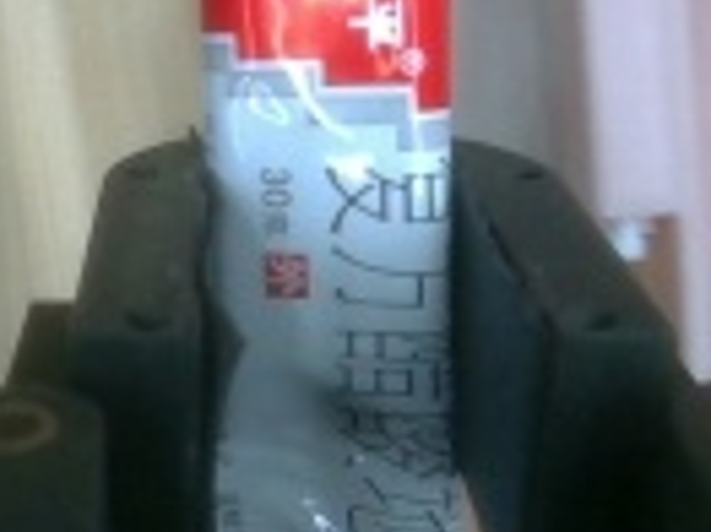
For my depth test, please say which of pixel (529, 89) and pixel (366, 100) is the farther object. pixel (529, 89)
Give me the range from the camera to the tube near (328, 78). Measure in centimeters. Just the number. 8
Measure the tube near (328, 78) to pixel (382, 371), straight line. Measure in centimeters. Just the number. 2
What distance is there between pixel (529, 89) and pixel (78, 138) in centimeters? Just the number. 13
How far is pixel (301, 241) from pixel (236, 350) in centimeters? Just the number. 1
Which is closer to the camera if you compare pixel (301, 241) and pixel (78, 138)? pixel (301, 241)
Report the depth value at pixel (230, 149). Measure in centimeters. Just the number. 8
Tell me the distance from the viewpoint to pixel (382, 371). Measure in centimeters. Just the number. 8
